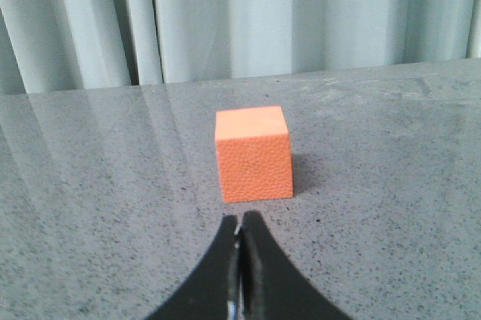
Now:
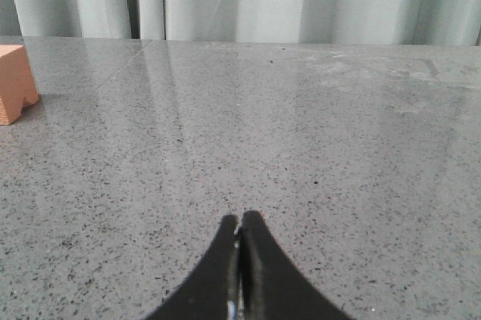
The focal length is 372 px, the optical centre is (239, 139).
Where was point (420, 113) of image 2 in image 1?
[414, 136]
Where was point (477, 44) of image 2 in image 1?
[467, 56]
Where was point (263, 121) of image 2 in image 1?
hidden
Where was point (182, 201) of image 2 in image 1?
[190, 253]
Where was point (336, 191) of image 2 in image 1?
[338, 227]
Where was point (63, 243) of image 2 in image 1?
[80, 310]
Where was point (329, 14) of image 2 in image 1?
[318, 43]
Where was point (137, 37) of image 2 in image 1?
[137, 83]
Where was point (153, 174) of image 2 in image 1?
[160, 227]
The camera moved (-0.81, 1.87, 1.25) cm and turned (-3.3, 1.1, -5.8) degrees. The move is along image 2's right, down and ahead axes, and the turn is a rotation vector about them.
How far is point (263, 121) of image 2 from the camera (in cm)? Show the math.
Match in image 1: hidden, so can't triangulate
Estimated depth: about 37.0 cm
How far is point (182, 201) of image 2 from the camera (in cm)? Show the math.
Match in image 1: (190, 253)
Lens distortion: small
With the camera's turn undone = (190, 253) rotated by (3.3, -1.1, 5.8) degrees = (173, 224)
Parallax in y = 224 - 201 = 23 px
Pixels from centre = 224 - 139 = 85 px
Depth = (focal length * move down - pixels from centre * move ahead) / parallax = (372 * 1.87 - 85 * 1.25) / 23 = (695.64 - 106.25) / 23 = 589.39 / 23 = 25.6 cm
